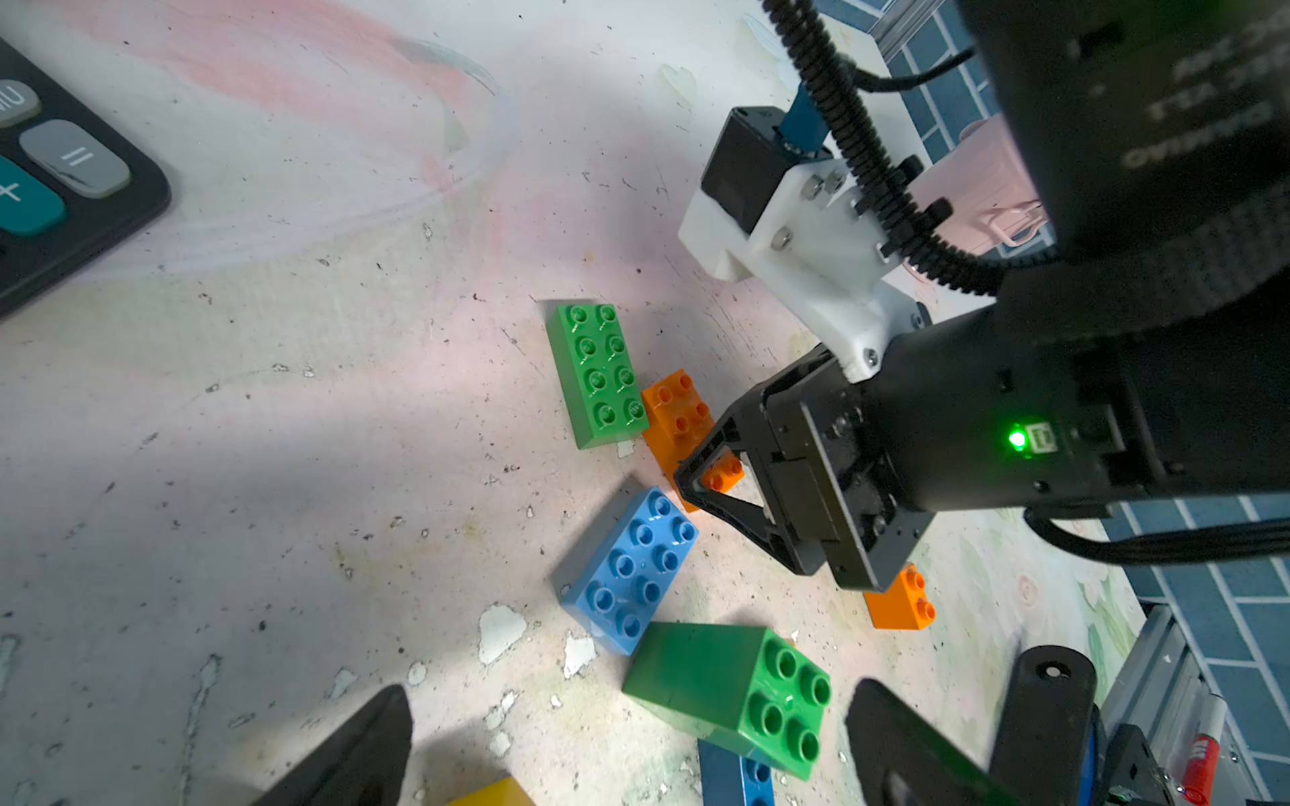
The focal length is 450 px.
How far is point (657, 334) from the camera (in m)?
0.264
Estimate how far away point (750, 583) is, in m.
0.244
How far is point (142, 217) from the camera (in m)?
0.157
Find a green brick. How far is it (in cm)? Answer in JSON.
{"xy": [584, 331], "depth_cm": 21.8}
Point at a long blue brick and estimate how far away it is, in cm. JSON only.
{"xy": [615, 594], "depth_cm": 18.6}
